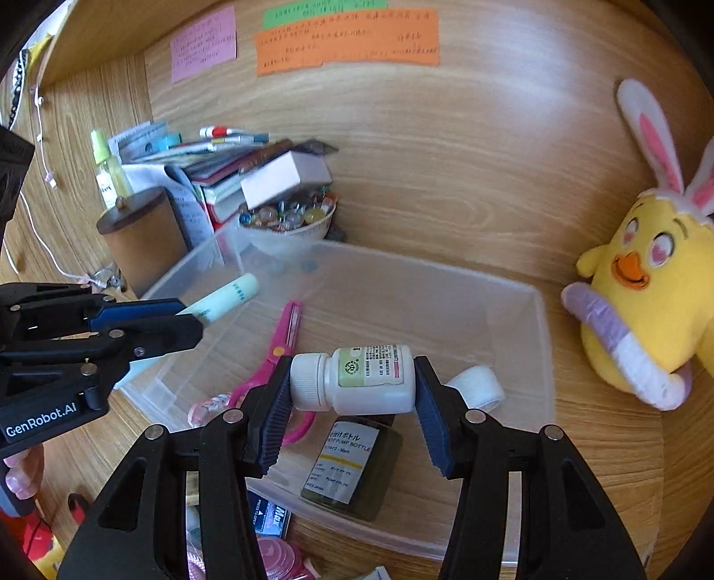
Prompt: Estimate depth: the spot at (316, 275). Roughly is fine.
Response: 22 centimeters.

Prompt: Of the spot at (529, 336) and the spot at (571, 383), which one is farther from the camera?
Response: The spot at (571, 383).

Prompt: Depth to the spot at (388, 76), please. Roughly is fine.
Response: 20 centimeters.

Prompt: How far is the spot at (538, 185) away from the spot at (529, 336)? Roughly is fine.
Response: 17 centimeters.

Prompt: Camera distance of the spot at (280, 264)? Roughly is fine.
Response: 23 centimeters.

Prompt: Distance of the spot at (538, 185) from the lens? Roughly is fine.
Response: 21 centimeters.

